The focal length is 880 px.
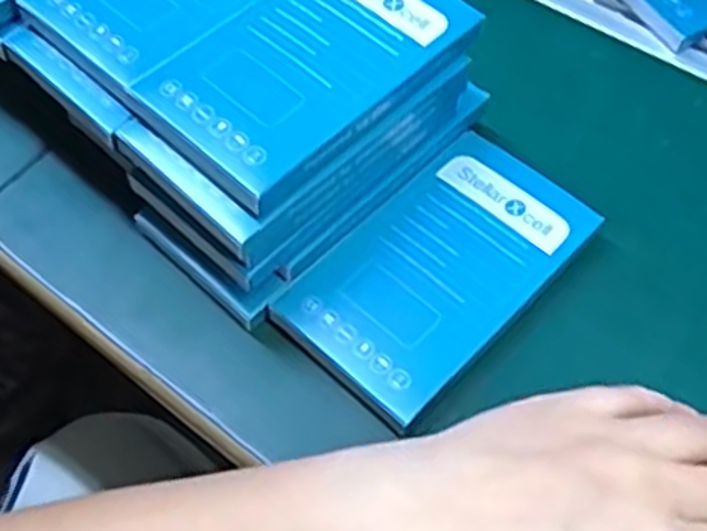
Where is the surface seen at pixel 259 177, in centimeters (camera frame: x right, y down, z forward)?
(-3.5, -3.3, 32.5)

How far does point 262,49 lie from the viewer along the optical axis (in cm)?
35.9

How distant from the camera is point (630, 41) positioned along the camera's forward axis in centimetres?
48.1

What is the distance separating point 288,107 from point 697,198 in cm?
20.5

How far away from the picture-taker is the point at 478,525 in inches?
11.27

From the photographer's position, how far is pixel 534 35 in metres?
0.480

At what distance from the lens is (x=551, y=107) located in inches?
17.62

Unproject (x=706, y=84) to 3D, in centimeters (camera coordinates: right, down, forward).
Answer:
(18.4, -9.5, 46.5)

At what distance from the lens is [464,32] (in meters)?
0.370

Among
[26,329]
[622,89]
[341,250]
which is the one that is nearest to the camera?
[341,250]

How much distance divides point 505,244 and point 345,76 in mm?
104

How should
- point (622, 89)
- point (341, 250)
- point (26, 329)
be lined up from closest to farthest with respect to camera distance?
point (341, 250) < point (622, 89) < point (26, 329)

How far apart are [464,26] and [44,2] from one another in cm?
18.1

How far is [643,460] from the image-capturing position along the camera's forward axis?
12.32 inches

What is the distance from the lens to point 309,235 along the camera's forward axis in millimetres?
370

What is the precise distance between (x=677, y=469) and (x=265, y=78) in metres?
0.209

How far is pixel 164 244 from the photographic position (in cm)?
40.3

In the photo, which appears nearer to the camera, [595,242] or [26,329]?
[595,242]

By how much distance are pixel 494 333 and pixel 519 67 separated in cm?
16.1

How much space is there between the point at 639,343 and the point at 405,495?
0.145 meters

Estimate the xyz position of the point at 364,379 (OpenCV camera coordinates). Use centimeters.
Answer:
(0.4, 4.5, 35.8)

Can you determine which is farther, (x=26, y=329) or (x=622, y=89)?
(x=26, y=329)
